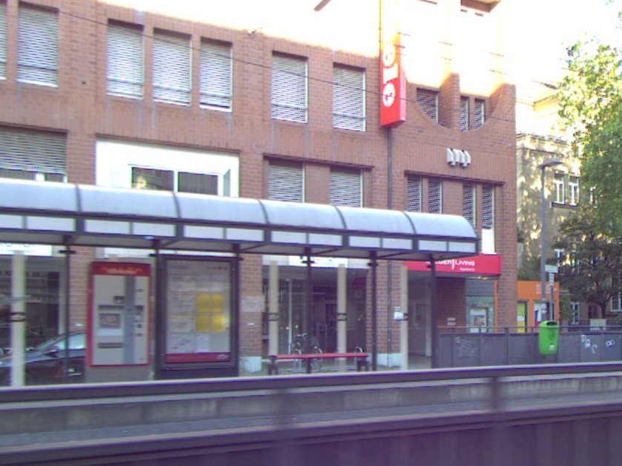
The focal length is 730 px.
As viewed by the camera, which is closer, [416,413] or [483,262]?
[416,413]

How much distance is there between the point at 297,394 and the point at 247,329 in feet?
38.4

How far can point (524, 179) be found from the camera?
156 ft

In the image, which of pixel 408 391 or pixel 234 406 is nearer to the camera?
pixel 234 406

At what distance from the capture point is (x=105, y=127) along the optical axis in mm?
21496

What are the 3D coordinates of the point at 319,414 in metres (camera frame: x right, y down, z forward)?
(0.12, 2.54, 10.49)

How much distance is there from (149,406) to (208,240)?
362cm

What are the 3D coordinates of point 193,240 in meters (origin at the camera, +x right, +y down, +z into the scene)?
(-2.00, 0.13, 12.96)

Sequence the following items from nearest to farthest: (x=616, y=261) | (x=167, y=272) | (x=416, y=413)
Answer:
(x=416, y=413) < (x=167, y=272) < (x=616, y=261)

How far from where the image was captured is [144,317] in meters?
11.9

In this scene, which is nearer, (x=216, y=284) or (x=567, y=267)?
(x=216, y=284)

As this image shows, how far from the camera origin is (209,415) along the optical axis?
10183mm

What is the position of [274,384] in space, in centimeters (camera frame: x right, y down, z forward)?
(-56, 227, 1129)

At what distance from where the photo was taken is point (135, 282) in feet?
38.9

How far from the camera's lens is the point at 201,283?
42.1 ft

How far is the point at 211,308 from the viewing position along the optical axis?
12862mm

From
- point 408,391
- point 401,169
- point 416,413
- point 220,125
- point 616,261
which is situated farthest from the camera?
point 616,261

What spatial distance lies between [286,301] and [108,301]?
49.4 ft

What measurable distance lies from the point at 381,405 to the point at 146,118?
44.7ft

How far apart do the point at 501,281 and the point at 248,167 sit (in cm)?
1038

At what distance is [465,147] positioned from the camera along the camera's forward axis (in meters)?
26.6

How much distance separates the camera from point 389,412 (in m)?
10.5

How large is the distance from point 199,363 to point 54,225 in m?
3.49
